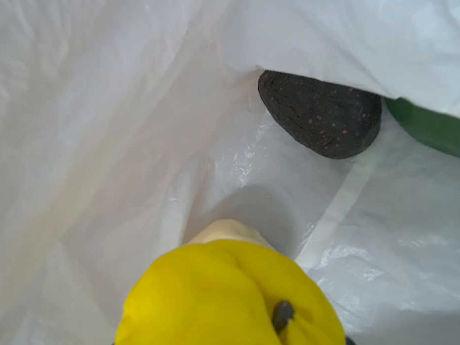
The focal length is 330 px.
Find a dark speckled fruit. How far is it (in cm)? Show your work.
Pixel: (328, 116)
Edge pixels: (265, 105), (378, 131)
Size in the image = √((378 - 265)² + (131 - 105)²) = 116 px
Real size ≈ 7.2 cm
Distance from the camera = focal length × real size / size in the image = 330 × 7.2 / 116 = 20.5 cm
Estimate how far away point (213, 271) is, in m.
0.08
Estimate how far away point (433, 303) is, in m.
0.18
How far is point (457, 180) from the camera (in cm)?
19.0
